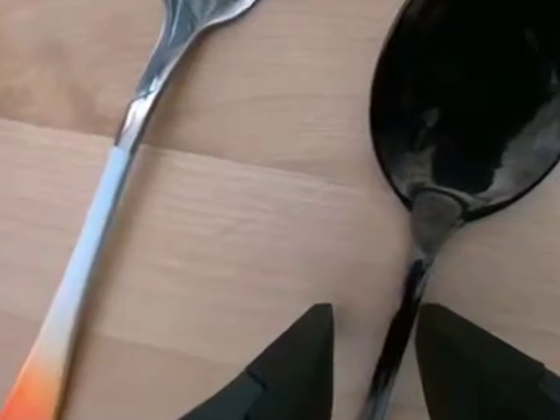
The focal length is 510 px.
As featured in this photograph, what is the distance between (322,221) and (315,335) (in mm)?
29

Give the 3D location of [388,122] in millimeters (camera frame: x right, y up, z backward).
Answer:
(21, 17, -98)

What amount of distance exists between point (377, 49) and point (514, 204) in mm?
42

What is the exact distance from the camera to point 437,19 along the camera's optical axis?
0.095 metres

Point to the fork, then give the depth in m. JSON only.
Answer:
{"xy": [109, 192], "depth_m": 0.113}

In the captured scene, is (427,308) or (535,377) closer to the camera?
(535,377)

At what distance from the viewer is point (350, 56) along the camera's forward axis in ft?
0.339

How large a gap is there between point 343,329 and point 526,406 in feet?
0.166

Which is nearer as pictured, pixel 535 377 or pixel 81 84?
pixel 535 377

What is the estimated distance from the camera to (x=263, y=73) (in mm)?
107

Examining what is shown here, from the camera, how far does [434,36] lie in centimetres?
9.5

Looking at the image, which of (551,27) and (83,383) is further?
(83,383)

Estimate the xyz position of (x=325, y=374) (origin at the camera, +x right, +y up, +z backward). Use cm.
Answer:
(0.7, -2.5, -7.7)

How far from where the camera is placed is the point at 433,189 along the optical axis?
0.314 feet

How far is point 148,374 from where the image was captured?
0.113 metres

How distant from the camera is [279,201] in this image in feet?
0.350

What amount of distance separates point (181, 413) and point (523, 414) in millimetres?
79

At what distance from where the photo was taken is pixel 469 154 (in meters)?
0.094
